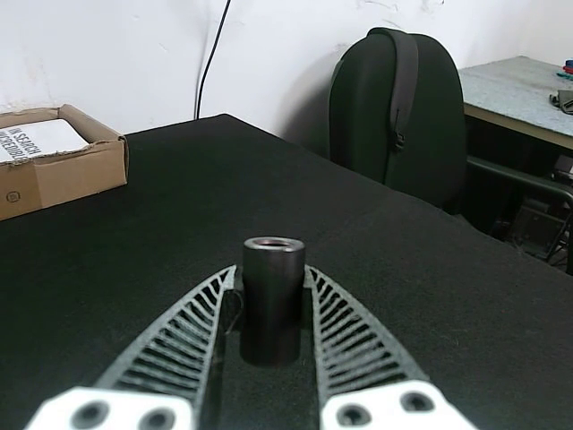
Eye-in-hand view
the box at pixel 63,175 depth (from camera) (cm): 36.9
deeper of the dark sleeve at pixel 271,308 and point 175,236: point 175,236
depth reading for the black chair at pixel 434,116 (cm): 97.5
